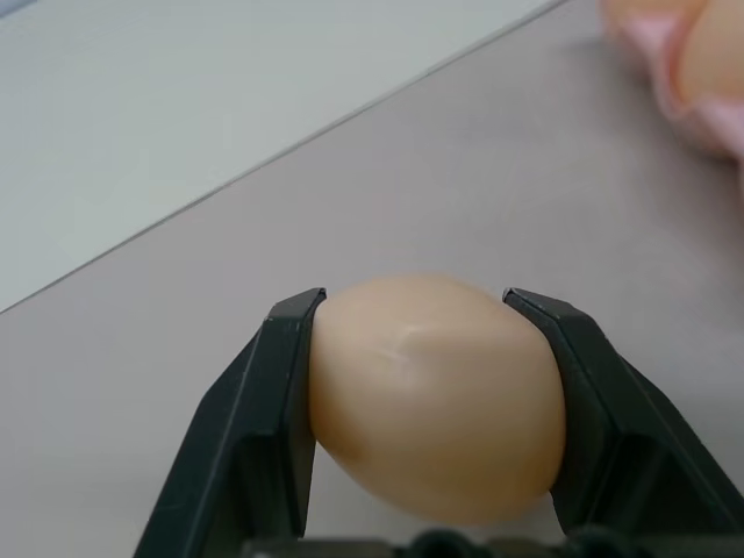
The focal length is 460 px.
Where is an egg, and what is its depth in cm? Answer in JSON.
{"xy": [437, 392], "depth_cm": 6.7}
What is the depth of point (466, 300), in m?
0.076
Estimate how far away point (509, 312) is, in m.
0.078
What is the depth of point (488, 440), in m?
0.066
